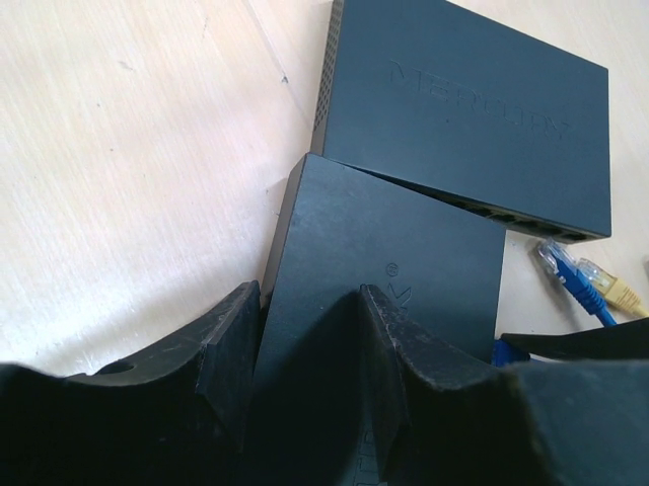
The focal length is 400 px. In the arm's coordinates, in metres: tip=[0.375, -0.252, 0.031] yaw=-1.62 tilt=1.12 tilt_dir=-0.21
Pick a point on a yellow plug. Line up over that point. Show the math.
Yellow plug: at (614, 289)
Where the gripper would land: (311, 291)
Error right in the image ≈ 0.178 m
Error up in the image ≈ 0.008 m
Image right, in the arm's axes = (cos(yaw), sin(yaw)) = (cos(-1.62), sin(-1.62)) = (-0.049, -0.999)
Image up, in the arm's axes = (-sin(yaw), cos(yaw)) = (0.999, -0.049)
Move = error right × image right + error up × image up = 0.178 × (-0.049, -0.999) + 0.008 × (0.999, -0.049) = (-0.001, -0.178) m
Goal = tip + move = (0.375, -0.252) + (-0.001, -0.178) = (0.374, -0.430) m
Length of the move = √((-0.001)² + (-0.178)²) = 0.178 m
Lined up already (within 0.02 m)? 0.178 ≥ 0.02, so no
